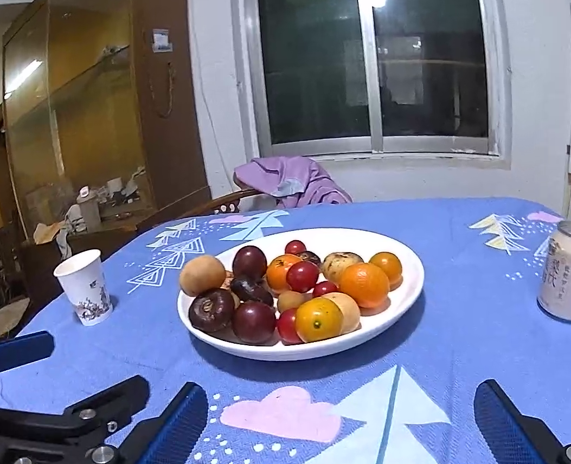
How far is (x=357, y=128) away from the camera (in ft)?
4.855

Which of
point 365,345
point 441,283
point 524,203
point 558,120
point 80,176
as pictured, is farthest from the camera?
point 80,176

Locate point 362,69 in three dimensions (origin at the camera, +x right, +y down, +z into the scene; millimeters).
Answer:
(312, -751, 1368)

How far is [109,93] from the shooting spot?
3.929 ft

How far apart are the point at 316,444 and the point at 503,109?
149.6 centimetres

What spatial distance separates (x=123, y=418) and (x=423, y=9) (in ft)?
5.407

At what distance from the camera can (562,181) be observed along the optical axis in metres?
1.086

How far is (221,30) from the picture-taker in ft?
4.427

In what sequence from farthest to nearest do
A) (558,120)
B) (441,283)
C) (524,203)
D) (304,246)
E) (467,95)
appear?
(467,95) → (558,120) → (524,203) → (304,246) → (441,283)

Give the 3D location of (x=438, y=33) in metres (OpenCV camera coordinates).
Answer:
(0.617, -0.923, 1.190)

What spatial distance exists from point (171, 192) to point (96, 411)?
134.4 cm

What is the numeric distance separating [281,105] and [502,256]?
1392mm

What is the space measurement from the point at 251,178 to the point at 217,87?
551 mm

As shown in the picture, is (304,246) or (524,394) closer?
(524,394)

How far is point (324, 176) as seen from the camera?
1.178 m

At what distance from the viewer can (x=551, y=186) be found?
1114 mm

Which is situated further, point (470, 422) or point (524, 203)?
point (524, 203)

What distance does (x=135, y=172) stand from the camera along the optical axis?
1.287m

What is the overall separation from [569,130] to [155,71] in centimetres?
172.1

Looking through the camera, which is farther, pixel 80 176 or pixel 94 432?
pixel 80 176

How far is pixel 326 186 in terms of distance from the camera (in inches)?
45.14

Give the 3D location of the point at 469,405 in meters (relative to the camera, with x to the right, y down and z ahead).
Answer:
(0.127, 0.119, 0.183)

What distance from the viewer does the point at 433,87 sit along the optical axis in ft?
4.237
